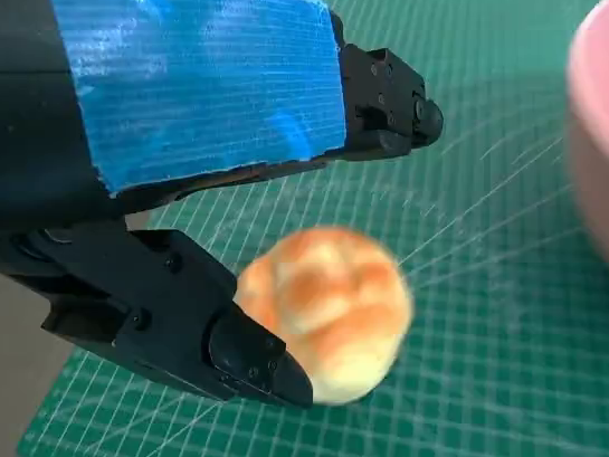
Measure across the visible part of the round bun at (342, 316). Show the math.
True size ≈ 7.1 cm
Edge pixels: (282, 238), (387, 373)
Apparent size = √((387 - 282)² + (373 - 238)²) = 171 px
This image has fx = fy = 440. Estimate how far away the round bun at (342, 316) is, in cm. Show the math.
Distance from the camera = focal length · true size / apparent size = 440 · 7.1 / 171 = 18.3 cm
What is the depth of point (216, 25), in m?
0.065
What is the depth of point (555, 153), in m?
0.263
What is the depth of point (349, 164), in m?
0.276
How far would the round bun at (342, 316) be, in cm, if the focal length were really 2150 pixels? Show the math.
Distance from the camera = focal length · true size / apparent size = 2150 · 7.1 / 171 = 89.3 cm
